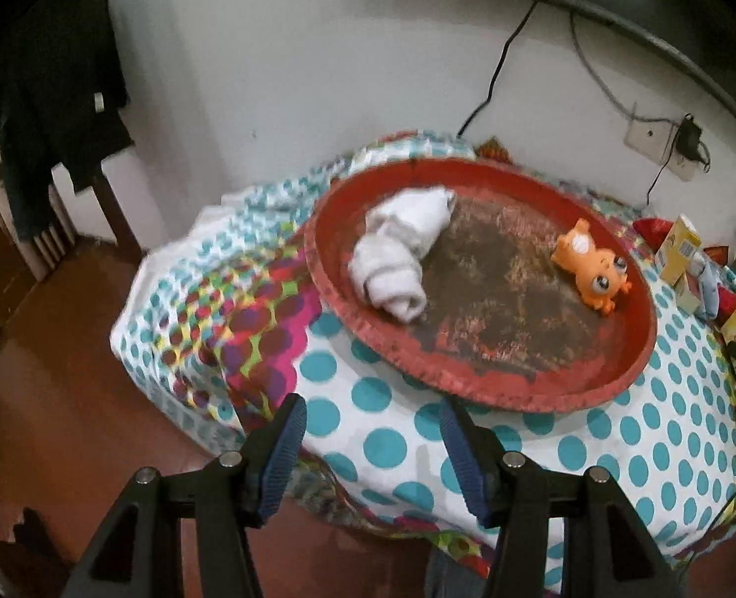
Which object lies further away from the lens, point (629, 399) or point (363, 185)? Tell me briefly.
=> I think point (363, 185).
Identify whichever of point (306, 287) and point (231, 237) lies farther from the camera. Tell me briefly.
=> The more distant is point (231, 237).
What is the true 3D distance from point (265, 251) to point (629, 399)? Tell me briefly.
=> The distance is about 478 millimetres.
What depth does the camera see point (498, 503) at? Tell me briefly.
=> 59 millimetres from the camera.
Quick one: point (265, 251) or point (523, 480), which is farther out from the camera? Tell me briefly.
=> Point (265, 251), it's more distant.
